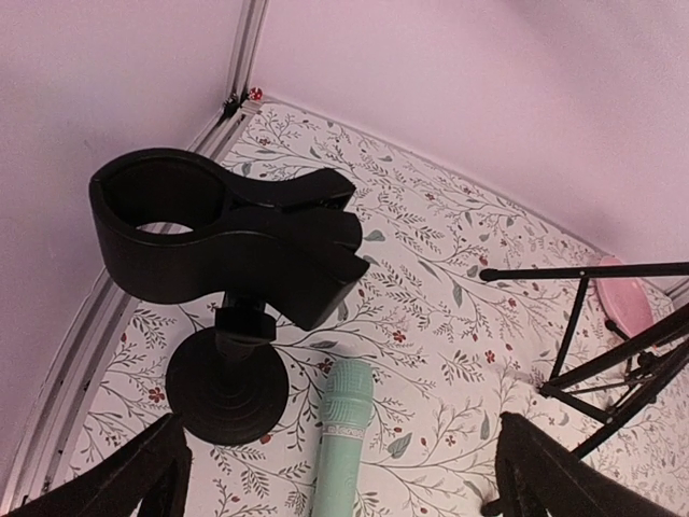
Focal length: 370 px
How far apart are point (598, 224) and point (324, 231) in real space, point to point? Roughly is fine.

0.76 m

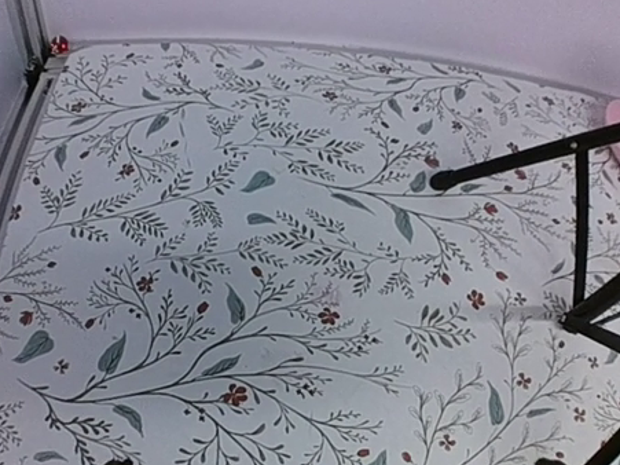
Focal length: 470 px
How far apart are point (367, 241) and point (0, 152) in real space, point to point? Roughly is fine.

0.39 m

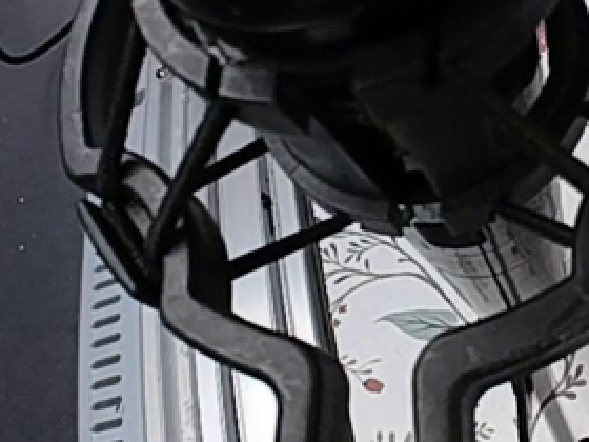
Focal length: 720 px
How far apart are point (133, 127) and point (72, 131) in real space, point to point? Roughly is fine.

0.34 m

